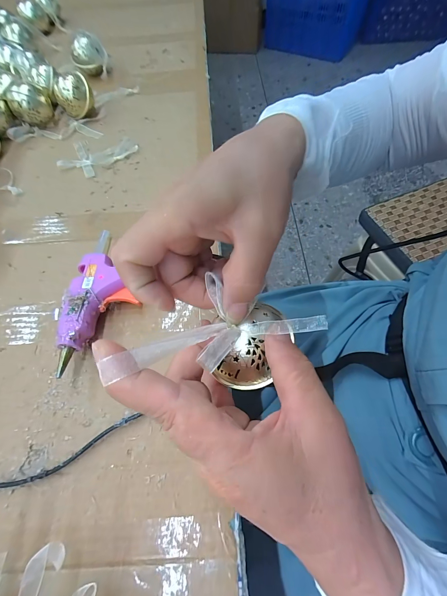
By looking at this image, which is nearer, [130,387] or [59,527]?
[130,387]

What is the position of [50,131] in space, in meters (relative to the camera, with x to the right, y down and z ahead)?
(-0.271, -0.261, 0.426)

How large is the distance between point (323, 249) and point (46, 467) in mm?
1274

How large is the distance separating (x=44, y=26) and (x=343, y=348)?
94.4 cm

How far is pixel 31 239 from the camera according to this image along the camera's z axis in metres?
0.321

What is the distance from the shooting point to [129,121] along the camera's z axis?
0.434 meters

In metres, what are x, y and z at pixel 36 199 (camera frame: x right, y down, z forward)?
(-0.242, -0.128, 0.351)

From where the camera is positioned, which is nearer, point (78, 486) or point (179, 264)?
point (179, 264)

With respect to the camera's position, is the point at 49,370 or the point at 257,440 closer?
the point at 257,440

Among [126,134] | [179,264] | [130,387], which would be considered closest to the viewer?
[130,387]

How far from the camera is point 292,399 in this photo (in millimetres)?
129

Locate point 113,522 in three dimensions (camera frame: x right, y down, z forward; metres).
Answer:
(-0.077, 0.157, 0.189)

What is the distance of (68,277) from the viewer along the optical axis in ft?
0.952

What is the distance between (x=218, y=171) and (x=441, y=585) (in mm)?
214

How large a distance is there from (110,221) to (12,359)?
18.0 centimetres

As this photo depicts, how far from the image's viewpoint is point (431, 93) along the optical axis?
0.668ft

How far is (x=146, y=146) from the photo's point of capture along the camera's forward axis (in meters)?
0.404

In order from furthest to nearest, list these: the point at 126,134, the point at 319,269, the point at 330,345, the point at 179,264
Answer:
the point at 319,269 → the point at 126,134 → the point at 330,345 → the point at 179,264

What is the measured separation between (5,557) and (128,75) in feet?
2.280

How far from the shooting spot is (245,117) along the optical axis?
6.779ft

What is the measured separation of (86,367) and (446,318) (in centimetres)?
27.5

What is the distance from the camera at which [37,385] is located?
23.7 centimetres

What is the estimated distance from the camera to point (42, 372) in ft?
0.796
